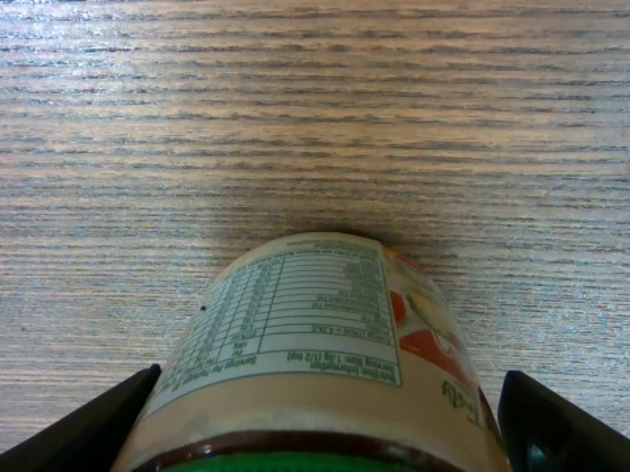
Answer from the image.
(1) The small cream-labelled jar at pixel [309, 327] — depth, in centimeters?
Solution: The small cream-labelled jar at pixel [309, 327] sits about 7.2 centimeters away.
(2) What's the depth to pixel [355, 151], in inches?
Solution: About 3.7 inches from the camera.
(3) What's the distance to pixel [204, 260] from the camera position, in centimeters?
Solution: I'd estimate 11.0 centimeters.
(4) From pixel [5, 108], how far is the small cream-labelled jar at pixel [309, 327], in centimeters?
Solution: 8.4 centimeters or so.
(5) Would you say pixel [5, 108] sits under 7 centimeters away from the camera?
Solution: No.
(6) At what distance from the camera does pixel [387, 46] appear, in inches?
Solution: It's about 3.4 inches away.
